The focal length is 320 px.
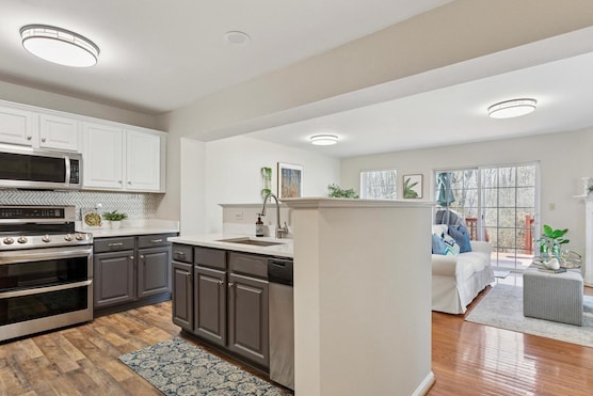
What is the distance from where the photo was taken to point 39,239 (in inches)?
116

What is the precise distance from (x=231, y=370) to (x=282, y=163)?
4.72 metres

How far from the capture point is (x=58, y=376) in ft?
7.19

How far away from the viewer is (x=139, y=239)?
365cm

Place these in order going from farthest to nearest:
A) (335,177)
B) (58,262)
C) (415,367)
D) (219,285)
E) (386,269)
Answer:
(335,177)
(58,262)
(219,285)
(415,367)
(386,269)

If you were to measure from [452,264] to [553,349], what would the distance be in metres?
1.08

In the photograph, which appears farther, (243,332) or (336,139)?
(336,139)

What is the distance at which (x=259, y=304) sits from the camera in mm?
2173

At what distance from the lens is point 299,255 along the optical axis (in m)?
1.30

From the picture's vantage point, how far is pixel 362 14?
7.11ft

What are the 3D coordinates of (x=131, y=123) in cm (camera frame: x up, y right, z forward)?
(101, -223, 431)

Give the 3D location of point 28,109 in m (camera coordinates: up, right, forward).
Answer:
(0.88, -2.67, 3.15)

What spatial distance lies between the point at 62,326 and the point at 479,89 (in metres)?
4.86

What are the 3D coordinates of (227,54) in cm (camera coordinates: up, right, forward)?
(122, -59, 274)

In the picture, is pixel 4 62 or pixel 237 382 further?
pixel 4 62

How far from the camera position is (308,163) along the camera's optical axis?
7.31m

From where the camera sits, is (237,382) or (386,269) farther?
(237,382)

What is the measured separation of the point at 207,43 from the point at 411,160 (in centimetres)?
573

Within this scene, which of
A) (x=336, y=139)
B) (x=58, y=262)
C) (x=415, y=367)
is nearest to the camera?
(x=415, y=367)

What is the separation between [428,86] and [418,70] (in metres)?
0.29

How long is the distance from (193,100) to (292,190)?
3.34 m

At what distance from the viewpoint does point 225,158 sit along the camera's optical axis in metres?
5.32

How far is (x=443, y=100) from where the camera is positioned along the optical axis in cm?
387
